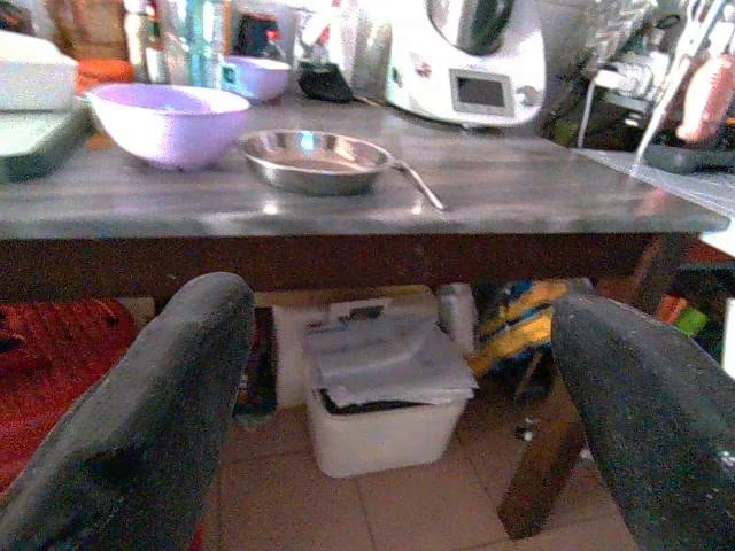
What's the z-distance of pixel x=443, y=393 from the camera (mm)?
893 mm
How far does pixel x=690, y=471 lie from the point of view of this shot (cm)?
6.3 cm
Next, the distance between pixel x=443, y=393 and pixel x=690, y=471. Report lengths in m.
0.859 m
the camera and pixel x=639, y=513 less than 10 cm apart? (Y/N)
Y
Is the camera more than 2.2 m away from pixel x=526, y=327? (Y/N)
N
